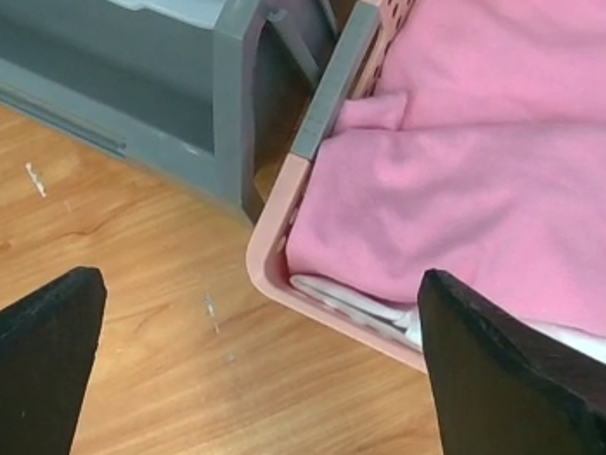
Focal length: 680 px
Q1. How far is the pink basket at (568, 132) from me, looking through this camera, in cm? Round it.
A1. It's roughly 30 cm from the lens.

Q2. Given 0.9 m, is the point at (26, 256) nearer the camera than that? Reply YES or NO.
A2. YES

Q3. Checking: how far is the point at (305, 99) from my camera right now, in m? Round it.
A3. It's 0.34 m away.

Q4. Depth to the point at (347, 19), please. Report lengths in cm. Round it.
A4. The point at (347, 19) sits about 34 cm away.

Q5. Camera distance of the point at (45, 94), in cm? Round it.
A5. 34 cm, roughly.

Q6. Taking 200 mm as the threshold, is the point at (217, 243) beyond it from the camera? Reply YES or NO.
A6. YES

